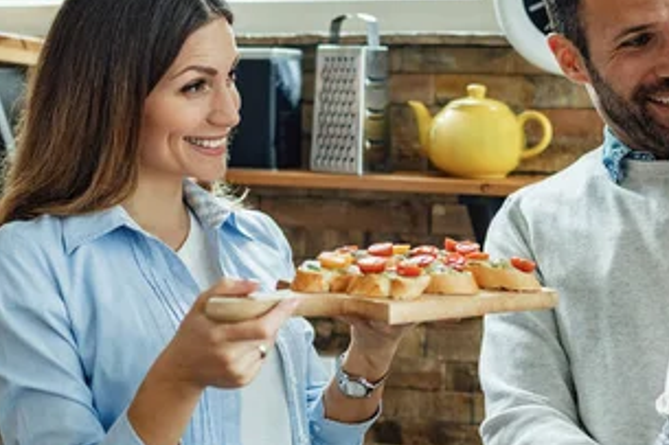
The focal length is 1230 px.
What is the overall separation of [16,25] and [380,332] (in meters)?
1.53

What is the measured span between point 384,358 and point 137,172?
15.0 inches

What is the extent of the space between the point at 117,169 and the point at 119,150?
0.02 metres

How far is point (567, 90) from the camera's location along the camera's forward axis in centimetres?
224

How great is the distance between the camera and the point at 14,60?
2347mm

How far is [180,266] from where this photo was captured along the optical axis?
1.51 metres

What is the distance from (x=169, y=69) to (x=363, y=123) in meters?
0.77

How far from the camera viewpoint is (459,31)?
7.73 feet

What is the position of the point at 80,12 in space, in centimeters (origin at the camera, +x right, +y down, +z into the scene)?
(-30, -25, 148)

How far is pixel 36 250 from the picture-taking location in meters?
1.42

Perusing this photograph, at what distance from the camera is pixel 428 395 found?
2396 mm

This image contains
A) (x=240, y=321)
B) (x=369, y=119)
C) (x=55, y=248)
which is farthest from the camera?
(x=369, y=119)

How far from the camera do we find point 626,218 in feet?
4.65

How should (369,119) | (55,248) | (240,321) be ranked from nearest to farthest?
(240,321) → (55,248) → (369,119)

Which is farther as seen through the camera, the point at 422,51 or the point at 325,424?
the point at 422,51

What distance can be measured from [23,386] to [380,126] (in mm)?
1067

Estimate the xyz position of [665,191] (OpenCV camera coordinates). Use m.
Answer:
(0.39, -0.04, 1.41)

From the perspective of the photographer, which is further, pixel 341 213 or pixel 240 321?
pixel 341 213

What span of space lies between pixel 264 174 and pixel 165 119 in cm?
81

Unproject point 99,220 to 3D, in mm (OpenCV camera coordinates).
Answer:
(-272, -2, 1457)

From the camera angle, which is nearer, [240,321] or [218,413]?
[240,321]

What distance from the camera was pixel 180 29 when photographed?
57.8 inches

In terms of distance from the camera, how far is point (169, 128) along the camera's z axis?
1.46 metres
